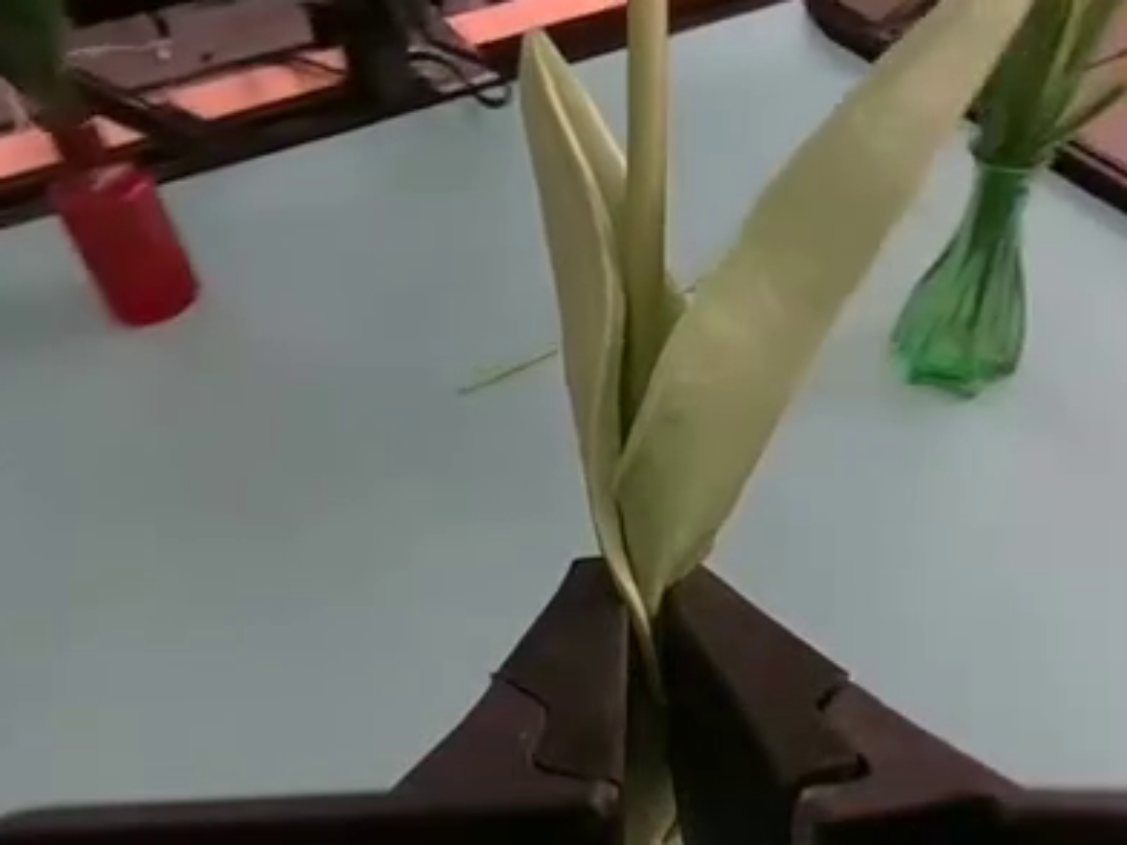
[request] How wide must the gripper open to fit around the red vase (millimeters)?
[reply] 52mm
[request] how big is the red vase lengthwise
Answer in millimeters.
[reply] 99mm
[request] What depth does the camera see the red vase at (millimeters)?
[reply] 524mm
